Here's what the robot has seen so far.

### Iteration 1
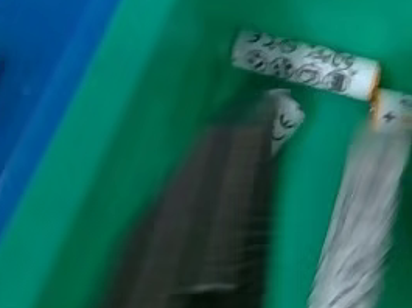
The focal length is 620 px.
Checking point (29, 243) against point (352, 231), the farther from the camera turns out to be point (352, 231).
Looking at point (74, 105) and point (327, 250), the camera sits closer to point (74, 105).
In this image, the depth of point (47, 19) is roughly 0.205 m.

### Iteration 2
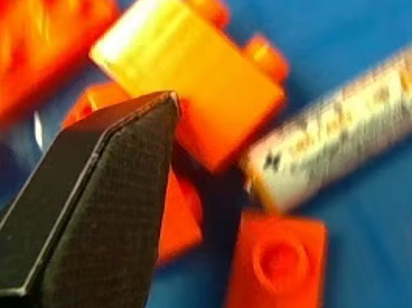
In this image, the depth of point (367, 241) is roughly 0.114 m.
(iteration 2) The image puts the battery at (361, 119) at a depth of 0.107 m.
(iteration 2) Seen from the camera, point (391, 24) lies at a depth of 0.125 m.
